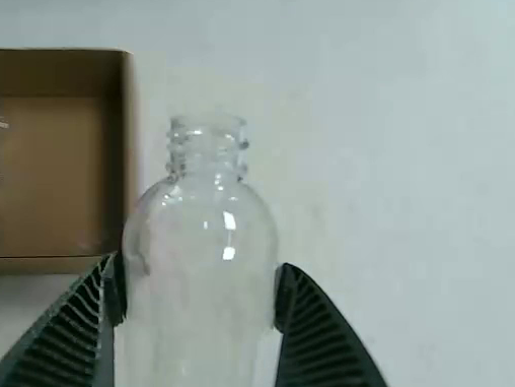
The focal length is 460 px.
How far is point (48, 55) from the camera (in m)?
0.353
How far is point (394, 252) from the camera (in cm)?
35.7
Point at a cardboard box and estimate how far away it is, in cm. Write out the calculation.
Pixel: (64, 195)
Edge pixels: (11, 50), (11, 272)
Size in pixels = 272 - 50 = 222 px
True size ≈ 16.8 cm
Distance = focal length · true size / size in pixels = 460 · 16.8 / 222 = 34.8 cm
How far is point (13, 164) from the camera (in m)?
0.366
